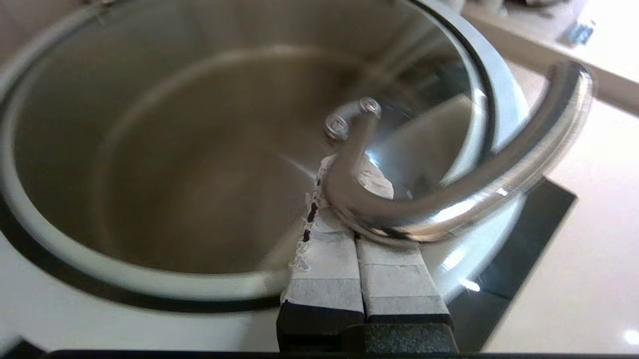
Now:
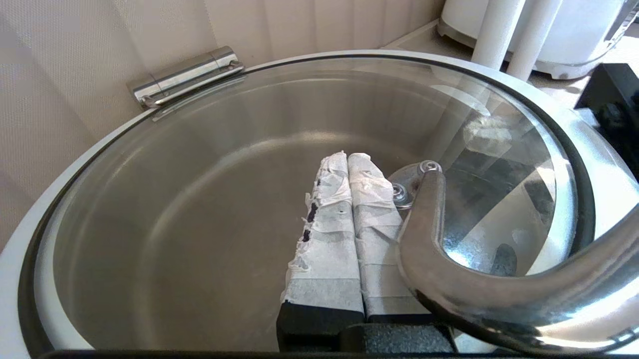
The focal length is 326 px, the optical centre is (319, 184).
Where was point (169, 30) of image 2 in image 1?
out of view
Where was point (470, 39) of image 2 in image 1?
out of view
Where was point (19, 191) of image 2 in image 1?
out of view
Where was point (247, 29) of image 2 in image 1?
out of view
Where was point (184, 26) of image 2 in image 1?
out of view
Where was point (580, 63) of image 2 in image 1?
out of view
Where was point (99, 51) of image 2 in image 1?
out of view
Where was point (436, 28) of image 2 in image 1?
out of view
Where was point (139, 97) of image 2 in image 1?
out of view
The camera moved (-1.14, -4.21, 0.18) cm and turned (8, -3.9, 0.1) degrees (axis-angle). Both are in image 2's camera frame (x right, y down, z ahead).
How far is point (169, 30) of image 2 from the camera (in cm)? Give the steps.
In image 1: out of view, so can't triangulate
Depth ≈ 32.4 cm
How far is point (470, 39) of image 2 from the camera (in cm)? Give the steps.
In image 1: out of view, so can't triangulate
Depth ≈ 54.4 cm
